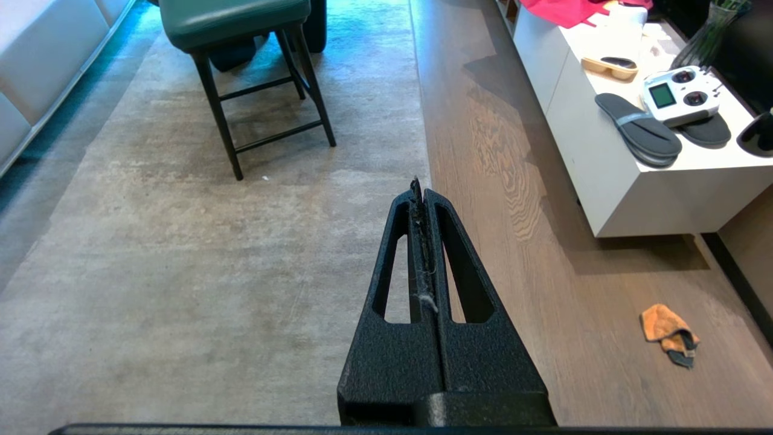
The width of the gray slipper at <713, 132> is 103 millimetres.
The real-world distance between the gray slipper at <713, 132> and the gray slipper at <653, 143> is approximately 184 millimetres.
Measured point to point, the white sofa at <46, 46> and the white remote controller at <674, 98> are 2327 millimetres apart.
